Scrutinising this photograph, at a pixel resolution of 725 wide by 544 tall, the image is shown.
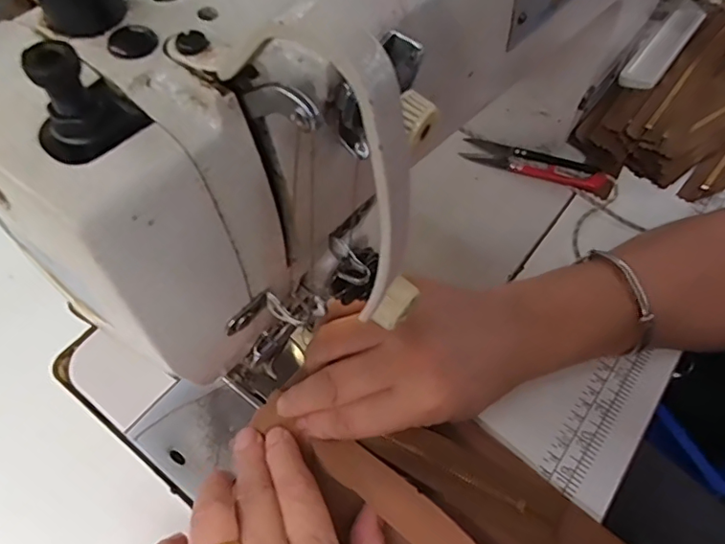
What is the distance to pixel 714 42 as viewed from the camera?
470 millimetres

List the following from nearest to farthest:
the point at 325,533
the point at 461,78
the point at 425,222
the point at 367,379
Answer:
1. the point at 461,78
2. the point at 325,533
3. the point at 367,379
4. the point at 425,222

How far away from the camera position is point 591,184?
0.396 m

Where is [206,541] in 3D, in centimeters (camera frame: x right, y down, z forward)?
(-6.6, 11.3, 22.5)

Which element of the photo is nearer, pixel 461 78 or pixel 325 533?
pixel 461 78

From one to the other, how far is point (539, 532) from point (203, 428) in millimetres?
188

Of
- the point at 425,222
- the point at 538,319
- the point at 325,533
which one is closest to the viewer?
the point at 325,533

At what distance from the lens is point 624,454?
303 mm

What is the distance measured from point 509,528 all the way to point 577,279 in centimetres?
13.8

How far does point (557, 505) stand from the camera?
0.286 meters

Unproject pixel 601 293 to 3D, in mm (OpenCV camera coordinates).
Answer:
(130, 12, 290)

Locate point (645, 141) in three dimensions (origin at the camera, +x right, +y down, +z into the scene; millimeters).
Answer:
(215, -99, 406)

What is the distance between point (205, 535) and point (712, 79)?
1.674 ft

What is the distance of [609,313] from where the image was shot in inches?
11.21

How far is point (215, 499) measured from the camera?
0.237 m

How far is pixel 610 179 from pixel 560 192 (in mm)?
35

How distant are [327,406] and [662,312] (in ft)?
0.621

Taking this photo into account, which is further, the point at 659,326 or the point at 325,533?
the point at 659,326

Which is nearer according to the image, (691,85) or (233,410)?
(233,410)

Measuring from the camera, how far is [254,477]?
0.258 meters

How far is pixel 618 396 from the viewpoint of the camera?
12.68 inches

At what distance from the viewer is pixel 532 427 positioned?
308mm

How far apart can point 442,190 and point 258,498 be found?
0.815ft
